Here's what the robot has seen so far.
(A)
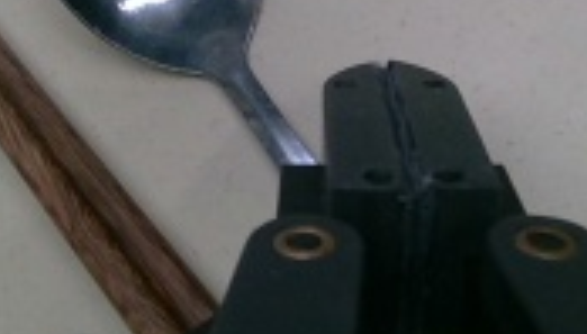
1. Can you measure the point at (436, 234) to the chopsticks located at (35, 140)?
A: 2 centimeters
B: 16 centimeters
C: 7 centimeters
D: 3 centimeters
C
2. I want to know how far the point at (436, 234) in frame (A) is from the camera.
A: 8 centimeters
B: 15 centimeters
A
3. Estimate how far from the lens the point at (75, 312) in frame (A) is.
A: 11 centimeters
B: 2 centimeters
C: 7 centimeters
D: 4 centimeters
A
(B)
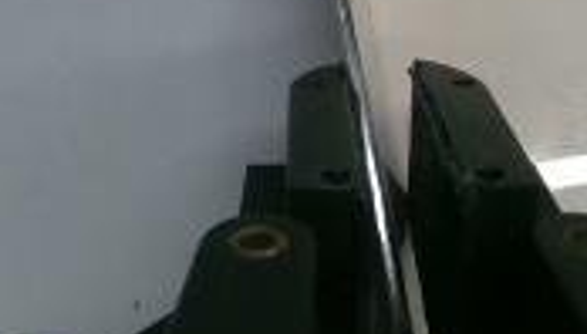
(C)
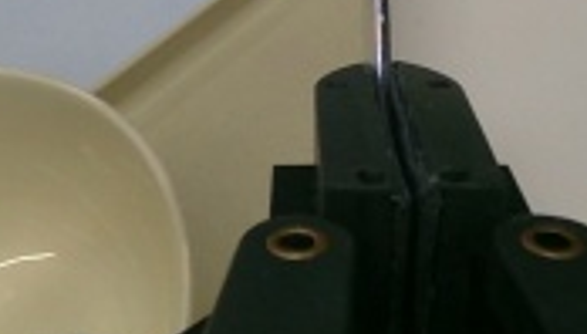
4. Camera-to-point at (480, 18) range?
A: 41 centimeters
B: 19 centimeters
B
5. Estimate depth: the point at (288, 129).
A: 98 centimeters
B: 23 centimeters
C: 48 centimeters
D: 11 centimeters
B
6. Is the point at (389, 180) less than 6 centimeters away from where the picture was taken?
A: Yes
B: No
B
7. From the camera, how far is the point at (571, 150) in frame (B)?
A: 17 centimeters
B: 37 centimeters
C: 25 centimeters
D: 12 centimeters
D
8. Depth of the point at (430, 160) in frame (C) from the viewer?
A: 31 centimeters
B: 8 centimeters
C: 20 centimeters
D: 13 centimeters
B
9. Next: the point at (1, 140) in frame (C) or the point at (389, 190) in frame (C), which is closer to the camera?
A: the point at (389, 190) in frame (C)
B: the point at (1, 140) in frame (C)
A
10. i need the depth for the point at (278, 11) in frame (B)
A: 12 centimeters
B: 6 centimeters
A
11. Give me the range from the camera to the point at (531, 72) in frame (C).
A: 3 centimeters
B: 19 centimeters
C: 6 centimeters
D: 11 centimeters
B
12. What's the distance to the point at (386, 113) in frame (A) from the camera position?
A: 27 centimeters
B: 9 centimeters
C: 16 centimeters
B
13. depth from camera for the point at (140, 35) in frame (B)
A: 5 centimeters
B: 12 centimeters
B
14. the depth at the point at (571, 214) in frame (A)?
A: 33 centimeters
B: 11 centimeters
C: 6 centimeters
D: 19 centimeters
B
